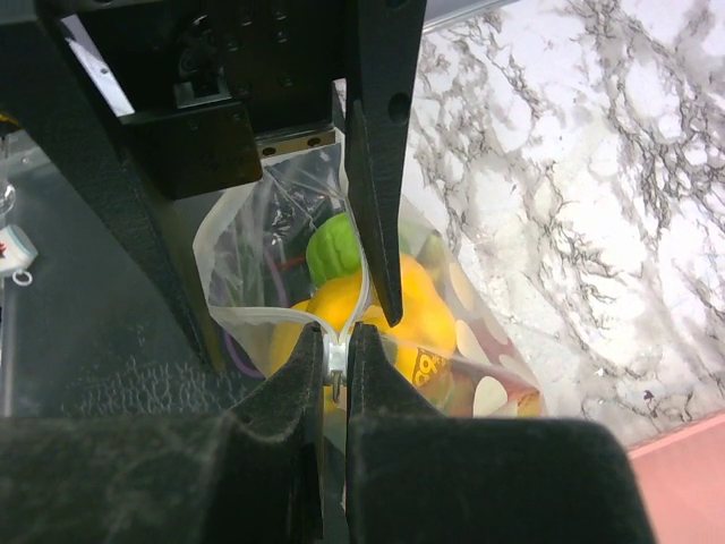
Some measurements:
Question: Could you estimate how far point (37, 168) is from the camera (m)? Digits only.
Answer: 0.691

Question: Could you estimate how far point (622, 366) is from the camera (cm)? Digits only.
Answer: 43.2

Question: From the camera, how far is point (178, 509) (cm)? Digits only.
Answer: 2.9

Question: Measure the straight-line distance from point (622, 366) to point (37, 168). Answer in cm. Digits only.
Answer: 85.2

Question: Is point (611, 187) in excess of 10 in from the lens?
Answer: yes

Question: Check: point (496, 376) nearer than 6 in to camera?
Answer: no

